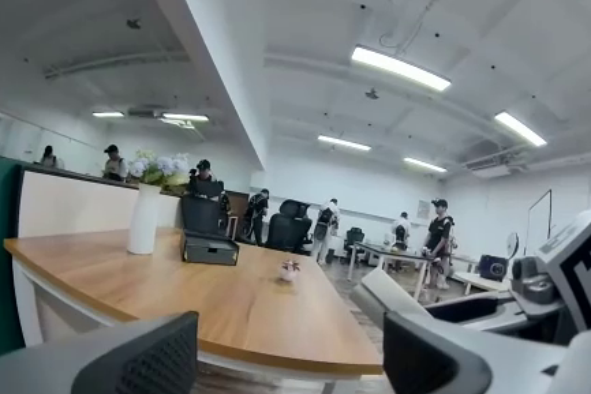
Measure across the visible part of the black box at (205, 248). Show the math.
Real size ≈ 20.8 cm
Edges: (180, 245), (238, 253)
Size in the image = √((238 − 180)² + (253 − 245)²) = 59 px
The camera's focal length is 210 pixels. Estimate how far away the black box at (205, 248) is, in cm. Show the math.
Depth = focal length × real size / size in the image = 210 × 20.8 / 59 = 74.0 cm
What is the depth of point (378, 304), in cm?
16.2
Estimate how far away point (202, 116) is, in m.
4.267
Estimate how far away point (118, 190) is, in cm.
75.2
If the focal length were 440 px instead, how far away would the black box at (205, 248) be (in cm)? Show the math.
Depth = focal length × real size / size in the image = 440 × 20.8 / 59 = 155.1 cm
